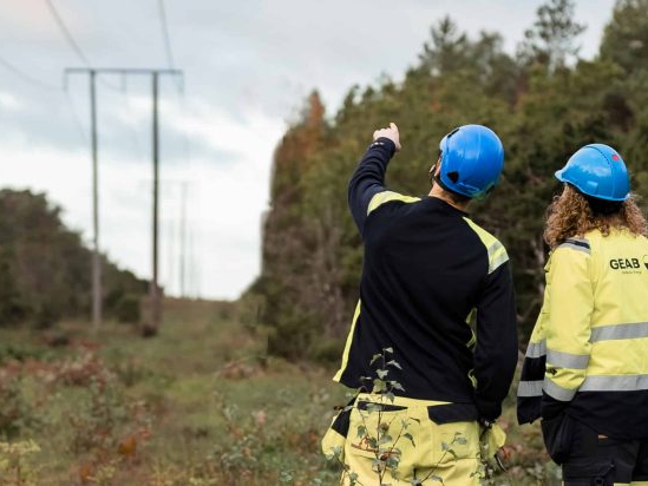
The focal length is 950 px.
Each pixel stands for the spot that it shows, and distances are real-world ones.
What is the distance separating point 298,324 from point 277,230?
1328 centimetres

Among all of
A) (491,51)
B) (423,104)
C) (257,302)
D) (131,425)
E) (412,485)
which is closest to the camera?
(412,485)

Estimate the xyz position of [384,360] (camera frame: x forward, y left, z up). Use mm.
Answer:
(3687, -234, -455)

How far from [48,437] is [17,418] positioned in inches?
42.9

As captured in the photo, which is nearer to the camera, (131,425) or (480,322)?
(480,322)

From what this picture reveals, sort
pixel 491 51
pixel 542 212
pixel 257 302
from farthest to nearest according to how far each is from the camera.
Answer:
pixel 491 51 > pixel 257 302 > pixel 542 212

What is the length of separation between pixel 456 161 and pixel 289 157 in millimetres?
59784

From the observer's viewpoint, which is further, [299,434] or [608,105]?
[608,105]

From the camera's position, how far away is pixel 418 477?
374 centimetres

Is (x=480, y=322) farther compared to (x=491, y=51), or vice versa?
(x=491, y=51)

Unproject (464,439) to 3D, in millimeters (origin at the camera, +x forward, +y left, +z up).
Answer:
(3610, -534, -748)

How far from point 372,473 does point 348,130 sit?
159 feet

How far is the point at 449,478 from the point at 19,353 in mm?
29855

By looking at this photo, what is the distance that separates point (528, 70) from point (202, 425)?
41534 mm

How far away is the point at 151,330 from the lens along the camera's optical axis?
43.8 metres

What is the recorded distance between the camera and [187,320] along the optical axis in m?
60.2

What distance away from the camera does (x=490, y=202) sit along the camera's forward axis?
674 inches

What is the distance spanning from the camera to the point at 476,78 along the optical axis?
190 feet

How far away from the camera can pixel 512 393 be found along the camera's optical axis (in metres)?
12.7

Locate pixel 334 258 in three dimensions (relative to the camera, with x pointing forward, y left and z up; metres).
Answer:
(27.61, -0.31, -0.46)

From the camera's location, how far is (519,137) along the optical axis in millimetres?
21015

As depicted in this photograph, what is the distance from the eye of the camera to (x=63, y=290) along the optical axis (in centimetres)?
4967

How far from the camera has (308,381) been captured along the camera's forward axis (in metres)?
18.8
